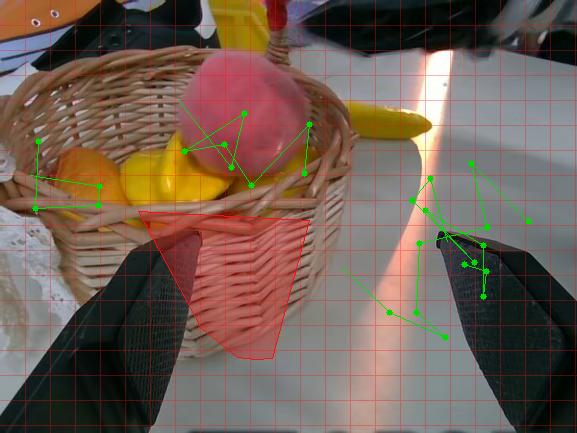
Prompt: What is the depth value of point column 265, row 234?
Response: About 15.6 cm from the camera.

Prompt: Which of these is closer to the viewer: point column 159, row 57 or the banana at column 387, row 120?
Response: Point column 159, row 57.

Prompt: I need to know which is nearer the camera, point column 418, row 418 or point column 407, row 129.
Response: Point column 418, row 418 is nearer the lens.

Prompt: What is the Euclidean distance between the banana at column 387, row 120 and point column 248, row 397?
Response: I get 30.9 cm.

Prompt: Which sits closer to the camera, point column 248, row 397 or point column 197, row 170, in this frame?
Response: Point column 248, row 397 sits closer.

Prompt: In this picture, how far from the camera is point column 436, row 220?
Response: Somewhere near 29.0 cm.

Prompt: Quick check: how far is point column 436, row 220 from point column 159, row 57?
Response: Looks like 24.8 cm.

